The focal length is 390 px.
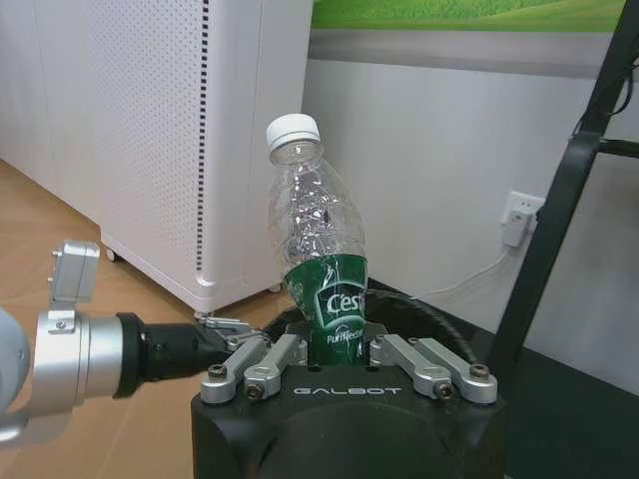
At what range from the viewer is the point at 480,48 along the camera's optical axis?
3.012 ft

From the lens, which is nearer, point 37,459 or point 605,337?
point 37,459

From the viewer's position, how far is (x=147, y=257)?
3.551 feet

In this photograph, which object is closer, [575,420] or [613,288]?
[575,420]

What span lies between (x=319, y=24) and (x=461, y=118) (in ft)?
1.790

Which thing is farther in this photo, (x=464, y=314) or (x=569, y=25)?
(x=464, y=314)

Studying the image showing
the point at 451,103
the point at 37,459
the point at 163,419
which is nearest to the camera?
the point at 37,459

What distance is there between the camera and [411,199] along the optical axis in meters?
1.115

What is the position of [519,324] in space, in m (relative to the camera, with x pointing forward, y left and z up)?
(0.686, -0.361, -0.144)

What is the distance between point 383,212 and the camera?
118.4 cm

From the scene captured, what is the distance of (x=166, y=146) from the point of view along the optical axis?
2.982 ft

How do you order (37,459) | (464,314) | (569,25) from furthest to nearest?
1. (464,314)
2. (569,25)
3. (37,459)

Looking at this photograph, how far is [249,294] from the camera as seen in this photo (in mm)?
1072

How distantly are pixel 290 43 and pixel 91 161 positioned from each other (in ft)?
2.590

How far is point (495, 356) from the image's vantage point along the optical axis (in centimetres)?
71.1

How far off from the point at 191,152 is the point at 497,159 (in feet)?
2.363

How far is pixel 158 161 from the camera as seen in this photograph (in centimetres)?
94.5

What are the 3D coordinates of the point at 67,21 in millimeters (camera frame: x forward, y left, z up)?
(1161, 745, 668)

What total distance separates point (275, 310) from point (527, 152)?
29.89 inches

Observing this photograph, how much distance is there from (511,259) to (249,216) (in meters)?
0.663

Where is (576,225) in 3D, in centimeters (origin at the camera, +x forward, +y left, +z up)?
(85.9, -57.9, 4.1)

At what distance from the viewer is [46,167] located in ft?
5.116

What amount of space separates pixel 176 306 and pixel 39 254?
542 mm
